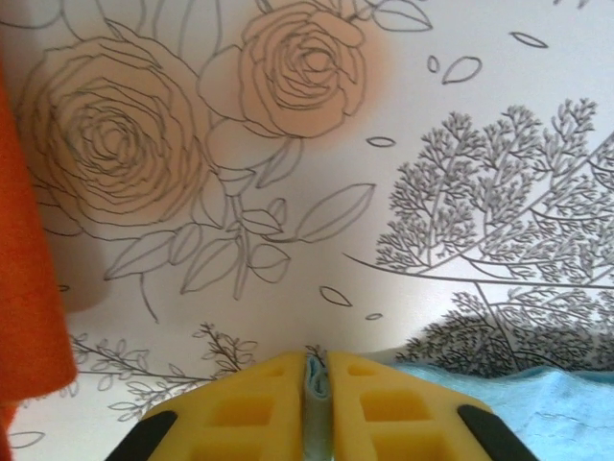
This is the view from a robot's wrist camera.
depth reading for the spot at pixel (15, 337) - 7 centimetres
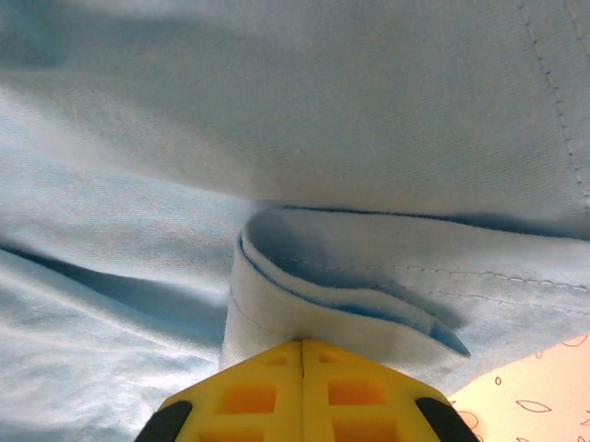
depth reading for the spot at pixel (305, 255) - 9 centimetres
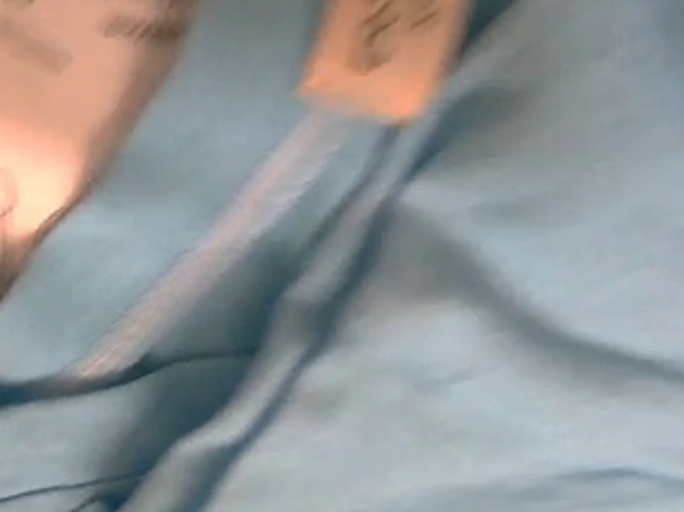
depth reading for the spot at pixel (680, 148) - 13 centimetres
